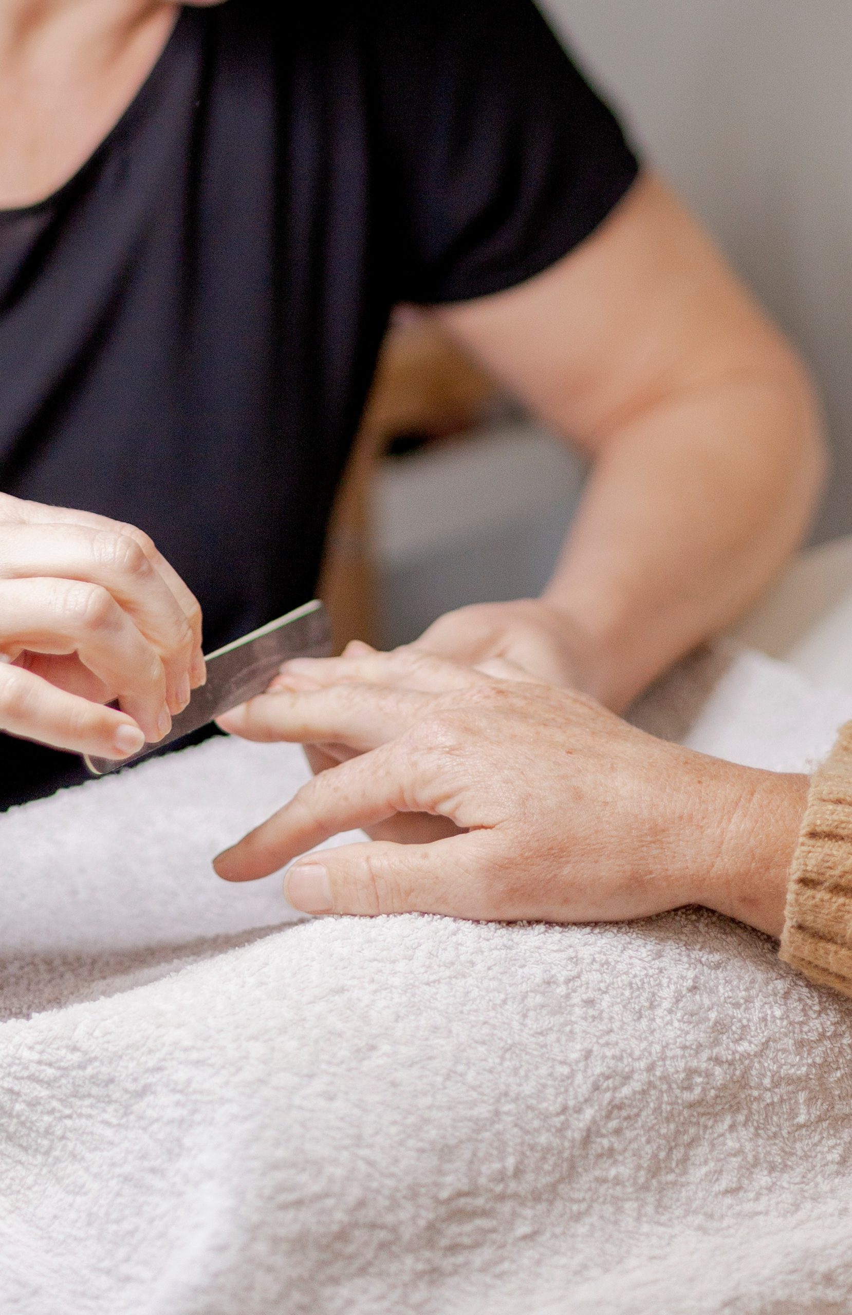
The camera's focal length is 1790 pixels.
Prompt: Give an estimate of the distance between the nail file near <239, 675> and the point at <146, 281>. Reply in plain English.
Response: The distance from the nail file near <239, 675> to the point at <146, 281> is 203 millimetres.

Prompt: How far is the nail file near <239, 675> from me, looking through this camera? Reply in plain English.
Response: Relative to the camera, the nail file near <239, 675> sits at a depth of 654 millimetres.

Prompt: Of the point at <487, 336> and the point at <146, 281>, which has the smaller depth? Reply in plain English.
Response: From the camera's viewpoint, the closer of the point at <487, 336> and the point at <146, 281> is the point at <146, 281>.

Prompt: Estimate the depth separation of the point at <332, 194> relative to the point at <400, 1030>. Reply in plain English.
Response: The additional distance from the camera to the point at <332, 194>, beyond the point at <400, 1030>, is 297 millimetres.

